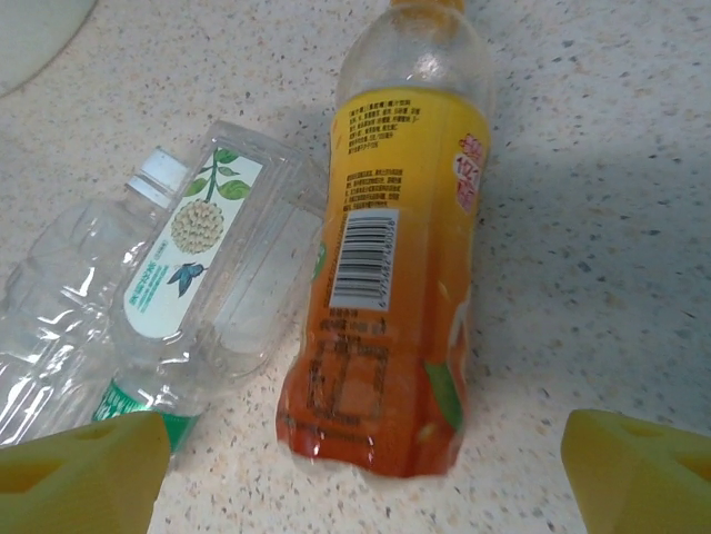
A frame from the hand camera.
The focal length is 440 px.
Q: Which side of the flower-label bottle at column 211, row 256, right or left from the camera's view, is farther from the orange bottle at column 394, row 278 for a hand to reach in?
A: Left.
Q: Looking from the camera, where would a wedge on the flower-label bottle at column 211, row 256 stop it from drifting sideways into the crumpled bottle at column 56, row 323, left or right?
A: Left.
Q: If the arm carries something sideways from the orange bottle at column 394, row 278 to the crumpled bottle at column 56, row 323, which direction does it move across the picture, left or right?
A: Left.
